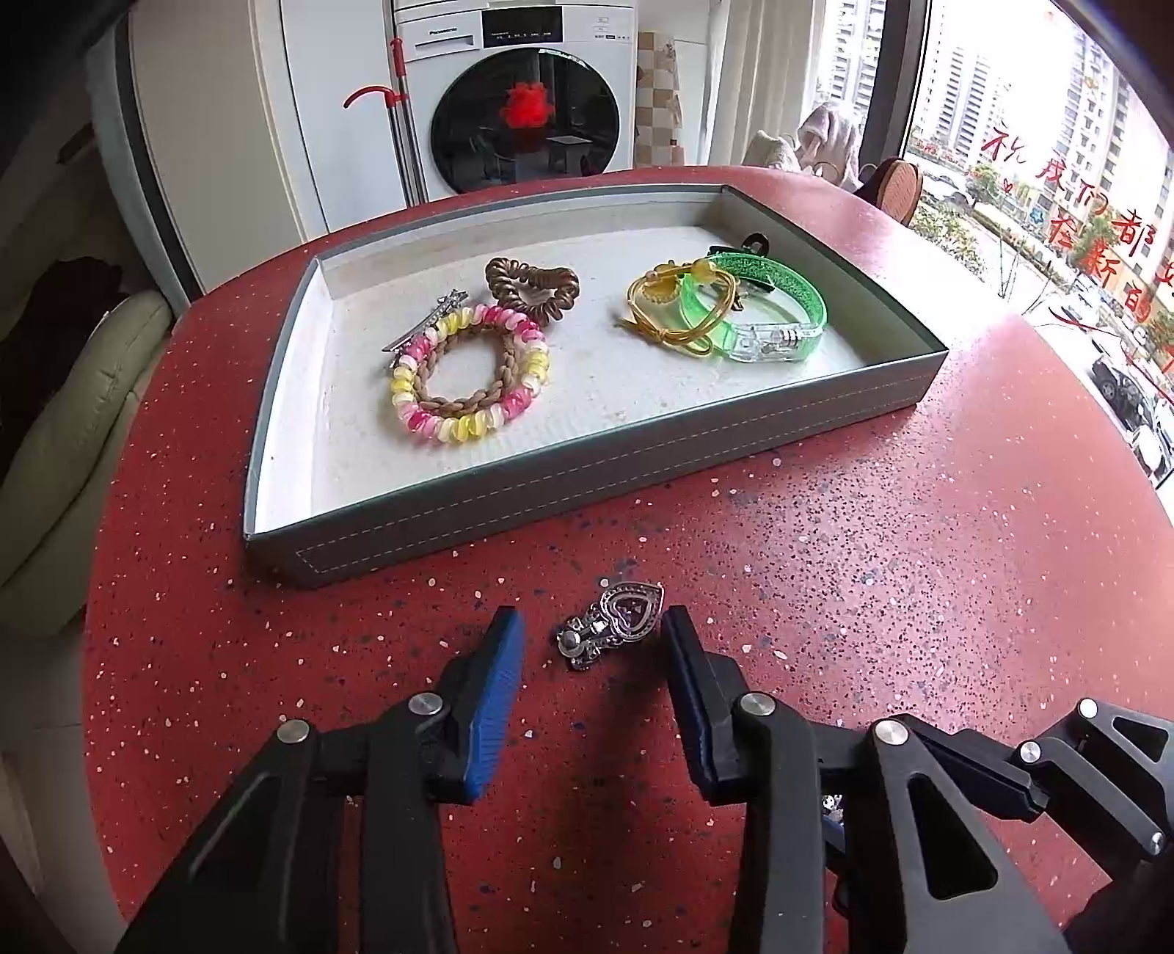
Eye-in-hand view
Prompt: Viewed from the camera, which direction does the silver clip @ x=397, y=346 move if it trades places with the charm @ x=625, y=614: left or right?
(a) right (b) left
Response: (a) right

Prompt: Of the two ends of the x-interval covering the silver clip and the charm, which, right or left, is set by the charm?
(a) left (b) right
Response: (b) right

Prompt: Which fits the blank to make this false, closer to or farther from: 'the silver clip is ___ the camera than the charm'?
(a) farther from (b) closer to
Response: (b) closer to

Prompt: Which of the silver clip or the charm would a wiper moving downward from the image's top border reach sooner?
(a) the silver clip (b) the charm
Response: (a) the silver clip

